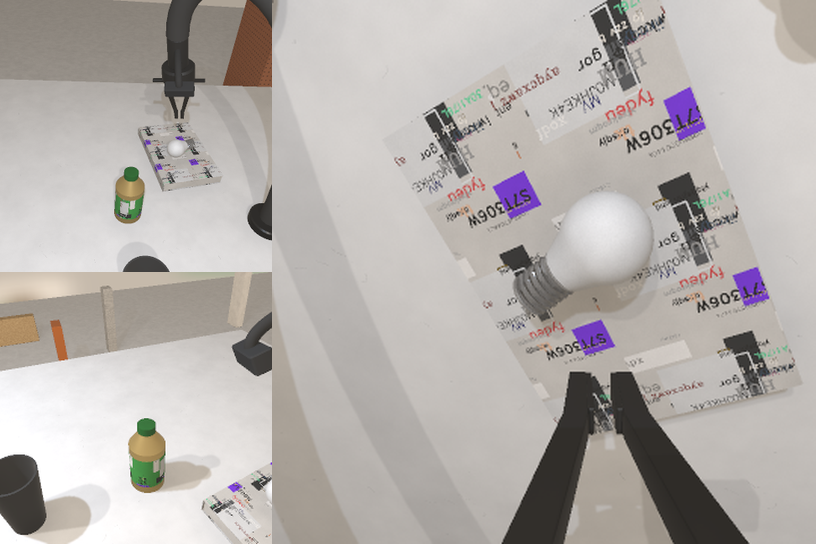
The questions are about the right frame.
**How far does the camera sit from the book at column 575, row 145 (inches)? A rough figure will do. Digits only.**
9

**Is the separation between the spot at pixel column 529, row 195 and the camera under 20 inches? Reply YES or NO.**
YES

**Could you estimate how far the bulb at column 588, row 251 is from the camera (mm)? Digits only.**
199

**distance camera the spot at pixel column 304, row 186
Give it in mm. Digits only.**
303

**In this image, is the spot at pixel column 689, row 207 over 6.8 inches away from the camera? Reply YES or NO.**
YES

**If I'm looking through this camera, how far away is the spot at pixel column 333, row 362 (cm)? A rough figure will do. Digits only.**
37

